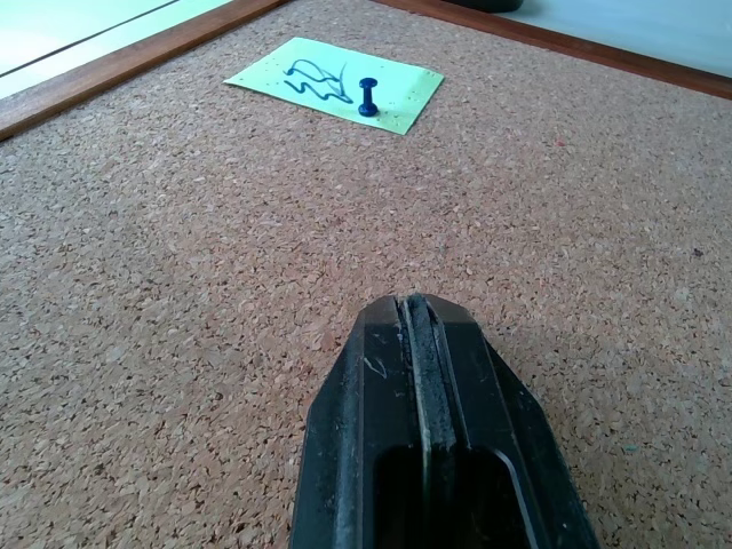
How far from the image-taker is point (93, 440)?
0.089 meters

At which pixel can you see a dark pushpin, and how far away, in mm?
(366,94), 171 mm

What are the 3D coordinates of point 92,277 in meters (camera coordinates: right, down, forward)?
(-0.071, 0.000, 0.115)

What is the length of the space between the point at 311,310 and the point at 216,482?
0.145 ft

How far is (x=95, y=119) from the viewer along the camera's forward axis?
0.158 m

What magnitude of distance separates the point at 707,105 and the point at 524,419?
0.682ft

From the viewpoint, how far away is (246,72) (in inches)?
7.40

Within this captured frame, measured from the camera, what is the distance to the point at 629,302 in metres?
0.122

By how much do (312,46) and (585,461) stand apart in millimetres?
200

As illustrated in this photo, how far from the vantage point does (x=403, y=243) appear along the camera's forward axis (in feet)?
0.428

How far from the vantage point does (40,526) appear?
0.079 m

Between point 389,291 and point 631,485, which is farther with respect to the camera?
point 389,291

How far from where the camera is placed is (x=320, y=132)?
0.536 ft

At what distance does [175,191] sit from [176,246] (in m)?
0.024

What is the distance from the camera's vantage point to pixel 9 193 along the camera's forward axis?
0.132 metres

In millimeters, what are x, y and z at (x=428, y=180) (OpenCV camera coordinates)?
(20, -32, 150)

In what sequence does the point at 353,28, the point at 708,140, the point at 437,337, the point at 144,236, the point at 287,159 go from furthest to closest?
1. the point at 353,28
2. the point at 708,140
3. the point at 287,159
4. the point at 144,236
5. the point at 437,337

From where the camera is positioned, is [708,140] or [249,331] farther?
[708,140]
